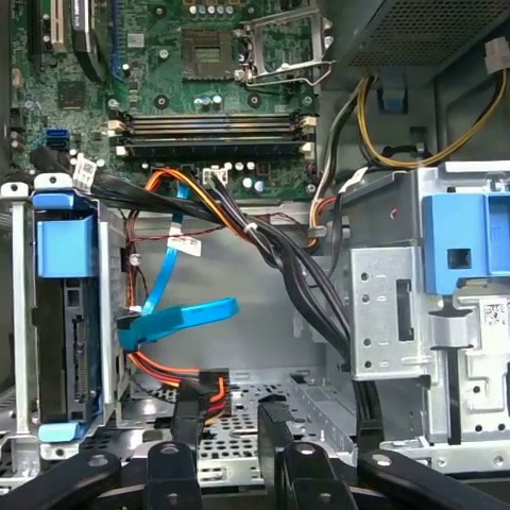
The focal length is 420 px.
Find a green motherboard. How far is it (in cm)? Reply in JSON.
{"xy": [169, 53], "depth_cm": 33.9}
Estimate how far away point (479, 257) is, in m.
0.187
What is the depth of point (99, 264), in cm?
20.6
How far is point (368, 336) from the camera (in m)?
0.192
